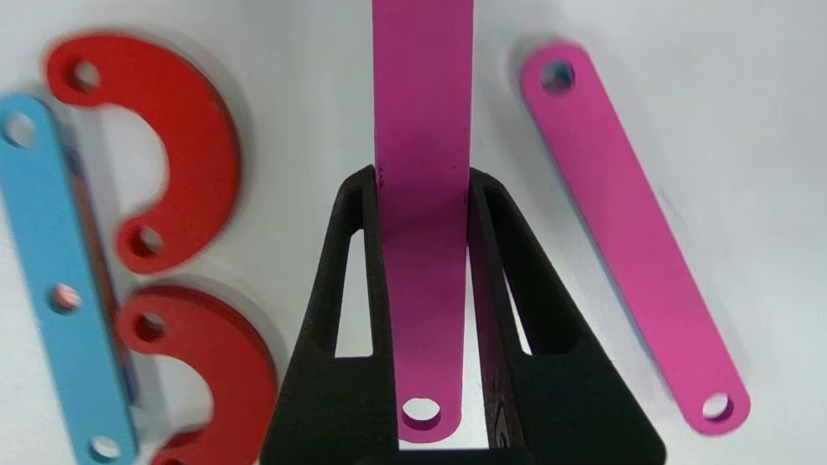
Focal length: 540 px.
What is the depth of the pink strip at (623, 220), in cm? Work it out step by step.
Actual span ≈ 12.8 cm
Edges: (542, 49), (725, 432)
Apparent span = √((725 − 542)² + (432 − 49)²) = 424 px
Depth = focal length × actual span / apparent span = 540 × 12.8 / 424 = 16.3 cm
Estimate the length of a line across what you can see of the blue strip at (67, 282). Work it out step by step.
Actual span ≈ 2.1 cm
Edges: (29, 293), (94, 275)
Apparent span = √((94 − 29)² + (293 − 275)²) = 67 px
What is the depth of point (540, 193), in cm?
16.2
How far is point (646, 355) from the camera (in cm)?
17.1
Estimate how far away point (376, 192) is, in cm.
11.8
